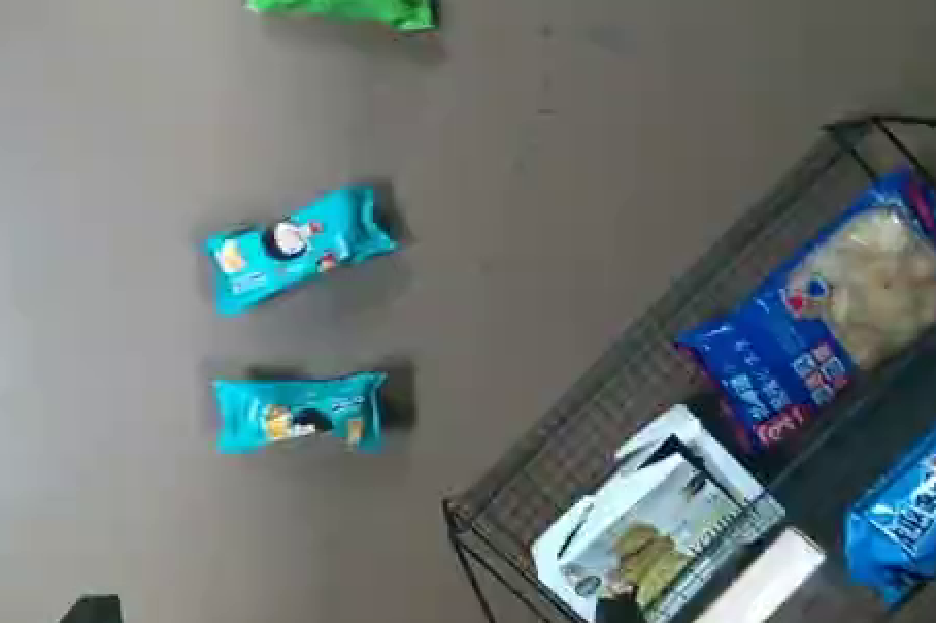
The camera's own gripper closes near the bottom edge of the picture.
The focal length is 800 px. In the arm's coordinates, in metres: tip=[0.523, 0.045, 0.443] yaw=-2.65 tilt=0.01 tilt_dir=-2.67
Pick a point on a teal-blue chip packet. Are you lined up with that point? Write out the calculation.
Teal-blue chip packet: pixel (262, 413)
Going straight down, the gripper lands at: (394, 330)
Offset right in the image ≈ -0.092 m
Offset up in the image ≈ -0.052 m
Image right, in the arm's axes = (cos(yaw), sin(yaw)) = (cos(-2.65), sin(-2.65)) = (-0.882, -0.472)
Image up, in the arm's axes = (-sin(yaw), cos(yaw)) = (0.472, -0.882)
Move = offset right × image right + offset up × image up = -0.092 × (-0.882, -0.472) + (-0.052) × (0.472, -0.882) = (0.057, 0.089) m
New position = tip + move = (0.523, 0.045) + (0.057, 0.089) = (0.580, 0.134) m
Distance to move = √(0.057² + 0.089²) = 0.106 m
Lined up (within 0.02 m)? 0.106 ≥ 0.02, so no
